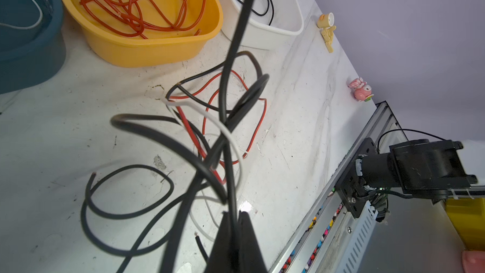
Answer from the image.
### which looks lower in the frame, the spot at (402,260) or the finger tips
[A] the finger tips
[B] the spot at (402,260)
B

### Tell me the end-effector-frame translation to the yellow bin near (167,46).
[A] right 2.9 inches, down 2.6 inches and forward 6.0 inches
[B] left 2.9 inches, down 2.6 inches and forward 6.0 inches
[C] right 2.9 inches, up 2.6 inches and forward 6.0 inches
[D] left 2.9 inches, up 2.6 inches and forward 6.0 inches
D

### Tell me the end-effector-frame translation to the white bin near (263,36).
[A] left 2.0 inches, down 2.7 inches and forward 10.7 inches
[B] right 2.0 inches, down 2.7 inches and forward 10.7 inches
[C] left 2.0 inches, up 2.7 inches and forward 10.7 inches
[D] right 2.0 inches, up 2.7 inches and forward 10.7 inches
D

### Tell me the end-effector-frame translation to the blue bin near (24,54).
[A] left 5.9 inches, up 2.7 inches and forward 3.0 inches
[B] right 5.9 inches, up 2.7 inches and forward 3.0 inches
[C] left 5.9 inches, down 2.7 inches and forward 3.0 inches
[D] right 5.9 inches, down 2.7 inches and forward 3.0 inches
A

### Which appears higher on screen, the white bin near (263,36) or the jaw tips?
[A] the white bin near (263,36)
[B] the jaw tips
A

